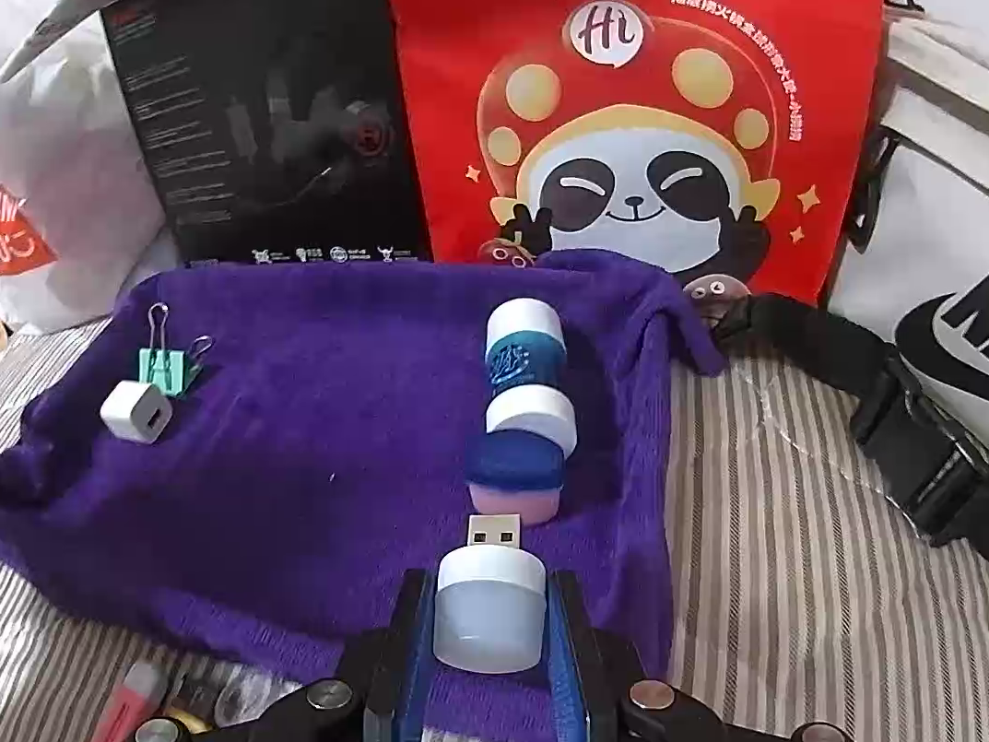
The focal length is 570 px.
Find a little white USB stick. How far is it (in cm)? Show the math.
Position in the image: (491, 583)
Edge pixels: (436, 592), (545, 595)
Size in pixels = sqrt((545 - 436)^2 + (595 - 592)^2) = 109 px
True size: about 2.2 cm
Distance = focal length * true size / size in pixels = 570 * 2.2 / 109 = 11.5 cm
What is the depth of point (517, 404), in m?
0.214
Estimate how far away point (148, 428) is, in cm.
26.6
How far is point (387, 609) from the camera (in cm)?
20.0
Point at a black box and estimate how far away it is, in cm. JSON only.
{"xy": [256, 59], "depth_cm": 25.0}
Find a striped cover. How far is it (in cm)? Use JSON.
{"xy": [871, 645], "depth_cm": 17.0}
